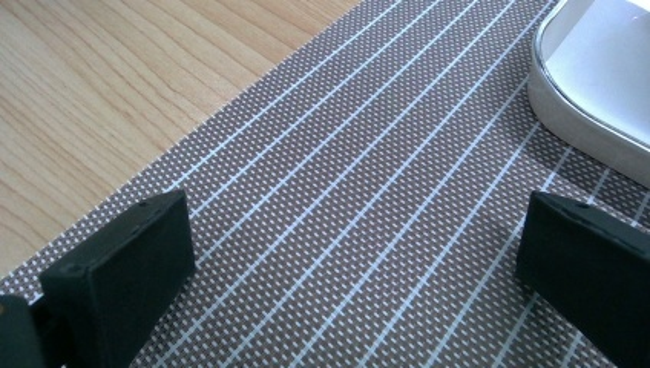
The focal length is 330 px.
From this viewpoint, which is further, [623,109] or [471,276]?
[623,109]

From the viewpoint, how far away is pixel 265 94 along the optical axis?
0.408 feet

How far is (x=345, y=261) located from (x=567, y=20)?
0.126 m

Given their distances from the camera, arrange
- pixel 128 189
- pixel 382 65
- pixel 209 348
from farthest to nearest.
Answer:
pixel 382 65 → pixel 128 189 → pixel 209 348

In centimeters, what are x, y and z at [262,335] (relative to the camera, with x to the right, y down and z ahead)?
(-1.6, 4.0, 8.7)

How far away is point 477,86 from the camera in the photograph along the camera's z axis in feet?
0.410

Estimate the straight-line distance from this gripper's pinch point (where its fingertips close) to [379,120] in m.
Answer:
0.031

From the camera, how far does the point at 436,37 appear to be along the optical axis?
0.450 ft

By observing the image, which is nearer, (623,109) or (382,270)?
(382,270)

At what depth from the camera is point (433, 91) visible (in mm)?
124

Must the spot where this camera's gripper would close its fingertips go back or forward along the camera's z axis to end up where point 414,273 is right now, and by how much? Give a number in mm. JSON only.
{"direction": "back", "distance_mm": 18}

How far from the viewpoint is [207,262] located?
96mm

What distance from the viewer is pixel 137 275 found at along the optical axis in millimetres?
63

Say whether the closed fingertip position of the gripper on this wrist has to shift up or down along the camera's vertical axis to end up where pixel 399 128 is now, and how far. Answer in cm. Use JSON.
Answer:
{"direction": "up", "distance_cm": 2.6}

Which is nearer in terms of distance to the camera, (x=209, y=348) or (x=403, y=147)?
(x=209, y=348)

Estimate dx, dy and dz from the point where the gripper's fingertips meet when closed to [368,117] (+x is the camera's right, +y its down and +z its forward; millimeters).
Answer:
(7, -30, 7)

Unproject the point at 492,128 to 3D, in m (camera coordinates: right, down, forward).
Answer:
(0.059, -0.019, 0.116)

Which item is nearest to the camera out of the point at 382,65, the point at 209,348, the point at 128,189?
the point at 209,348

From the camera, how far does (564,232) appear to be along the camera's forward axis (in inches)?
2.73

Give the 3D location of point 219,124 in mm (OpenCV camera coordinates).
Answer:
(-37, -21, 118)

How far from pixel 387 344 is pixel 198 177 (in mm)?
76

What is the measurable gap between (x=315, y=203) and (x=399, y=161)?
0.031 m

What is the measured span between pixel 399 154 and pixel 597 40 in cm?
9.9

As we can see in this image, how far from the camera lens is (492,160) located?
0.111m

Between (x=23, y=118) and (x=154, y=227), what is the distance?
98 mm

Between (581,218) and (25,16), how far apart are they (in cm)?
21.7

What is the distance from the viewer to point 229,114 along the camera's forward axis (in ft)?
0.395
